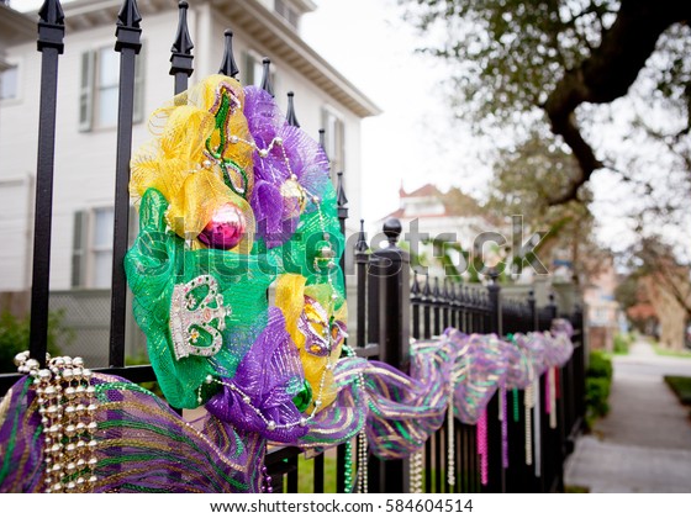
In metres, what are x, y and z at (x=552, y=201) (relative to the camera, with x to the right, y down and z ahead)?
(3.59, -1.00, 10.18)

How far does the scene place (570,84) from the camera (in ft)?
22.6

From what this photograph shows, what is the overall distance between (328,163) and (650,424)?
29.9ft

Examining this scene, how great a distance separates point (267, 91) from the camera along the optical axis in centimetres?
142

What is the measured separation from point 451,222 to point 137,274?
1213 cm

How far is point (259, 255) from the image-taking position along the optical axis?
1.21 meters

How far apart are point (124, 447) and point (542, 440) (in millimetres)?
4266

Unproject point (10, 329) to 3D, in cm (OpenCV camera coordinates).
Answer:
(-391, 83, 680)

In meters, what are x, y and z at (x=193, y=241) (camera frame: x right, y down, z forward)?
(-0.27, -0.03, 1.04)

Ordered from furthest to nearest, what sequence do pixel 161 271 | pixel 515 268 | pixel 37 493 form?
pixel 515 268
pixel 161 271
pixel 37 493

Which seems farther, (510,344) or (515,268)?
(515,268)

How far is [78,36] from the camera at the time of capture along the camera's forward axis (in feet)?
28.2

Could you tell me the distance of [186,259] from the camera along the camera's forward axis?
3.35 feet

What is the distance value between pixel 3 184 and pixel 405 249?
9.70 m

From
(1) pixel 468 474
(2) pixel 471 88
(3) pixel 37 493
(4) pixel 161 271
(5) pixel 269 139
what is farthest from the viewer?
(2) pixel 471 88

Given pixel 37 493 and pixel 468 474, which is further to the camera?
pixel 468 474

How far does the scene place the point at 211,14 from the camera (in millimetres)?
6658

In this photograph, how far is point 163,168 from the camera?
1058 mm

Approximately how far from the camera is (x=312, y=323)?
1.31m

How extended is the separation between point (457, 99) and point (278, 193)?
295 inches

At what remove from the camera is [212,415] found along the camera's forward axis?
1.14m

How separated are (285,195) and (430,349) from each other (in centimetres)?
120

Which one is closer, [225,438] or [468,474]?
[225,438]
